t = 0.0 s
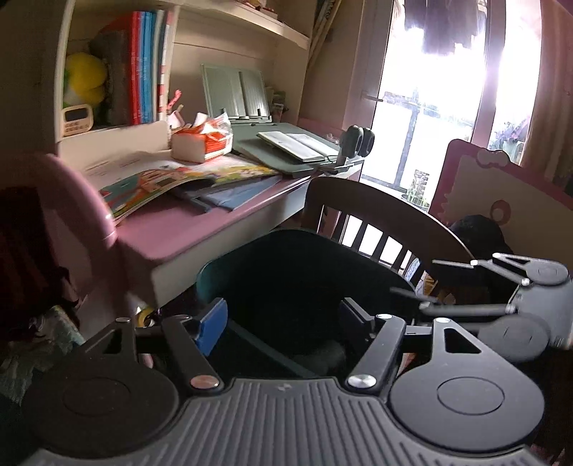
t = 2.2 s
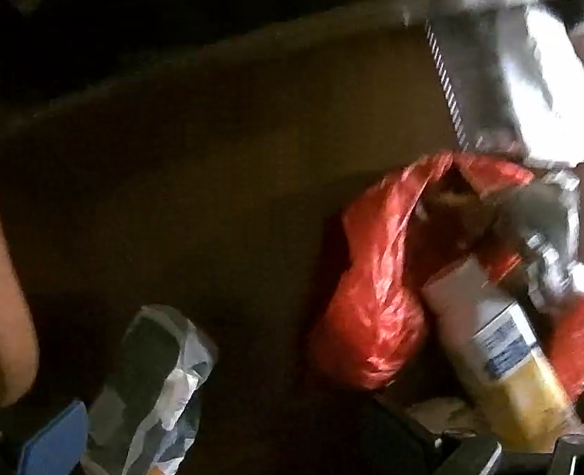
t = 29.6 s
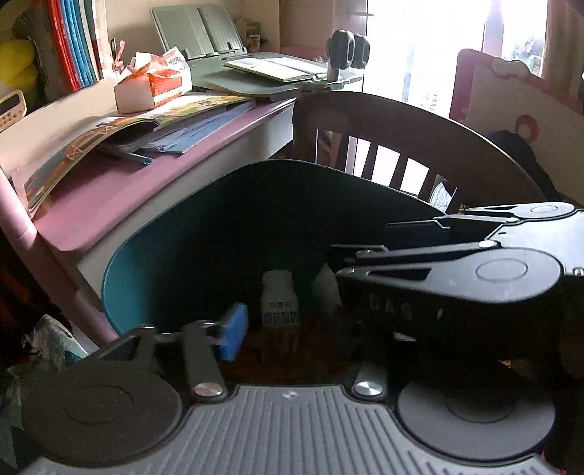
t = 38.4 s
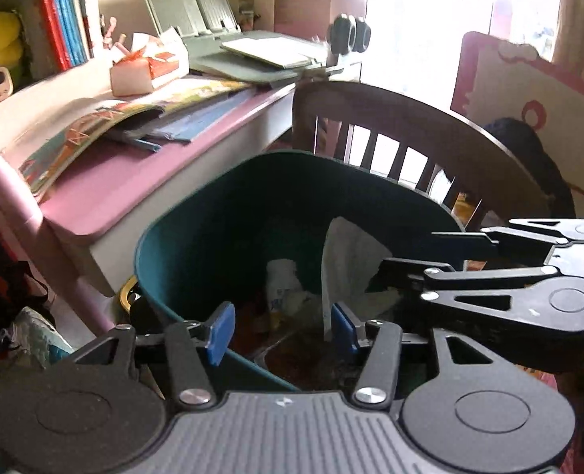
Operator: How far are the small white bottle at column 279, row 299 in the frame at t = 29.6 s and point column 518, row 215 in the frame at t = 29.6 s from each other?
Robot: 0.244 m.
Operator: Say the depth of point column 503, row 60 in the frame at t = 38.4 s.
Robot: 0.705 m.
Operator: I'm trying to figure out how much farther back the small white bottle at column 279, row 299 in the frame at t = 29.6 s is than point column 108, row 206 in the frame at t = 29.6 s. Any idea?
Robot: 0.086 m.
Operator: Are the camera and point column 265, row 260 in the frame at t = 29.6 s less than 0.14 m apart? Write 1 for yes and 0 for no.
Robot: 0
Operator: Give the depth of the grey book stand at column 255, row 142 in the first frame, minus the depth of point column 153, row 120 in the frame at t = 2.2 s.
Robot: 0.379 m.
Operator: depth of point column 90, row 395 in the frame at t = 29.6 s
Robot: 0.047 m.
